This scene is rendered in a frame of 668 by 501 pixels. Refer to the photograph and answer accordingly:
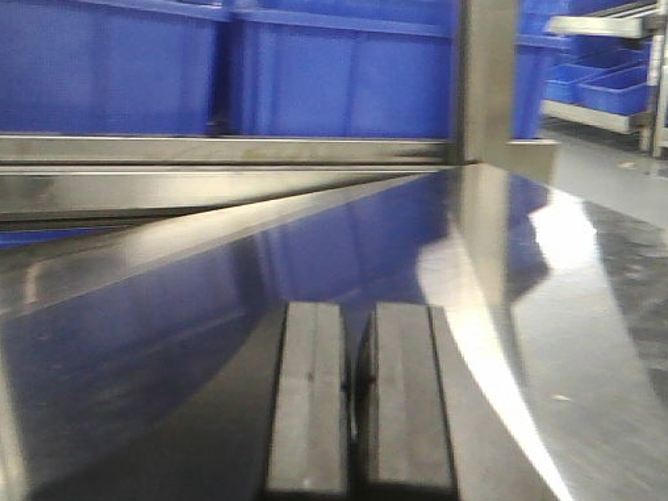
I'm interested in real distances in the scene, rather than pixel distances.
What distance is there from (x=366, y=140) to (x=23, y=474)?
21.96 inches

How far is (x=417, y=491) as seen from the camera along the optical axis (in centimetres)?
7.3

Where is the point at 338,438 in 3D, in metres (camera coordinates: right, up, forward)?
(0.001, -0.023, 0.081)

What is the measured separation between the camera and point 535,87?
0.88 m

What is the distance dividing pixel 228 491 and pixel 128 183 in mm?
633

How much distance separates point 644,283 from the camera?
1.644ft

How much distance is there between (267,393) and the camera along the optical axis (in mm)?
87

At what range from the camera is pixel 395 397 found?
0.09 m

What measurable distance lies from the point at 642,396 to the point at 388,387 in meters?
0.33

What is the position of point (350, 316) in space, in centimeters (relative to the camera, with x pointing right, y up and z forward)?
(1.2, -4.7, 47.1)

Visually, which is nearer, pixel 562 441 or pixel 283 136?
pixel 562 441

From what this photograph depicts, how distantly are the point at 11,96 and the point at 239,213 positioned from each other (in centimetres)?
26.8

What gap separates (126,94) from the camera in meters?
0.73

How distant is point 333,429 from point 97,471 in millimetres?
27

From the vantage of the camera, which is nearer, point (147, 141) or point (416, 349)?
point (416, 349)

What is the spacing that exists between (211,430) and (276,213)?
2.038 ft

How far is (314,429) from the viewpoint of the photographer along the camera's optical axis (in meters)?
0.08

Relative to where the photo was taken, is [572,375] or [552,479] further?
[572,375]

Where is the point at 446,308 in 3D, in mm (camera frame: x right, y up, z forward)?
(80, -41, 468)

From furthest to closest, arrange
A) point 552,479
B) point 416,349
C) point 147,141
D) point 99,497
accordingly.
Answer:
point 147,141
point 552,479
point 416,349
point 99,497

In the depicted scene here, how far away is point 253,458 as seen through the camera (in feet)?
0.24

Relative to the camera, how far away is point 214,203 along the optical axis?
695 millimetres

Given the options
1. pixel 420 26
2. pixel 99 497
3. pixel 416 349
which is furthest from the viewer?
pixel 420 26
